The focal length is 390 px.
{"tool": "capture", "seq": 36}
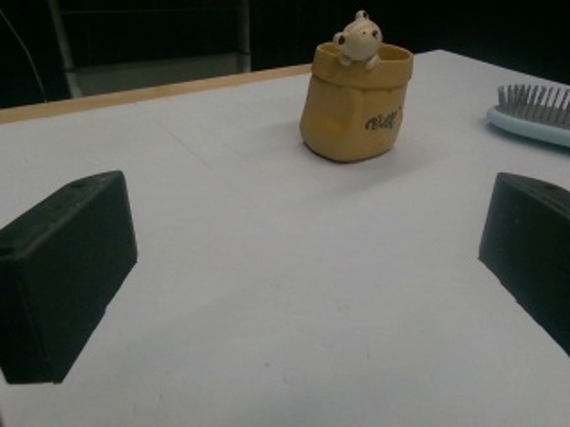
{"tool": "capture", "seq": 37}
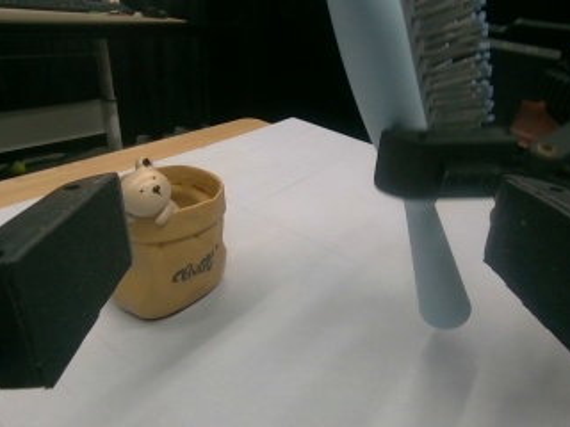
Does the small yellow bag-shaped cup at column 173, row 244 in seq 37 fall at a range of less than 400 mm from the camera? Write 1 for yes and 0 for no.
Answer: 1
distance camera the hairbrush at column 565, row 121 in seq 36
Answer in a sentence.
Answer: The hairbrush at column 565, row 121 in seq 36 lies at roughly 351 mm from the camera.
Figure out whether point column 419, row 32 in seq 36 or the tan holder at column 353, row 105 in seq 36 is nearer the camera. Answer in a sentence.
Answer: Between the tan holder at column 353, row 105 in seq 36 and point column 419, row 32 in seq 36, the one more in the foreground is the tan holder at column 353, row 105 in seq 36.
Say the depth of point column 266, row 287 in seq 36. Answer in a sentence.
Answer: Point column 266, row 287 in seq 36 is at a depth of 195 mm.
